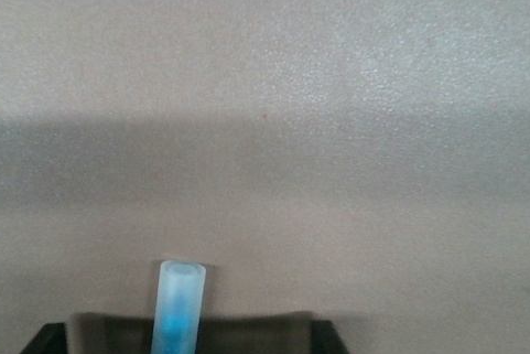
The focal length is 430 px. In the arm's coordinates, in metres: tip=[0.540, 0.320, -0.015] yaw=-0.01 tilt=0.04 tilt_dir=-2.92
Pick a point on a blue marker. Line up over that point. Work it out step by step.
Blue marker: at (175, 344)
Spot straight below the gripper: (189, 330)
Offset right in the picture ≈ -0.002 m
Offset up in the picture ≈ 0.006 m, after correcting for the viewing angle (in raw pixels, the point is below the landing spot)
Picture right, in the arm's axes = (cos(yaw), sin(yaw)) = (cos(-0.01), sin(-0.01)) = (1.000, -0.010)
Picture up, in the arm's axes = (-sin(yaw), cos(yaw)) = (0.010, 1.000)
Move = offset right × picture right + offset up × picture up = -0.002 × (1.000, -0.010) + 0.006 × (0.010, 1.000) = (-0.002, 0.006) m
Goal = tip + move = (0.540, 0.320) + (-0.002, 0.006) = (0.538, 0.326) m
Distance to move = √((-0.002)² + 0.006²) = 0.006 m
Lined up to begin with (within 0.02 m)? 0.006 < 0.02, so yes
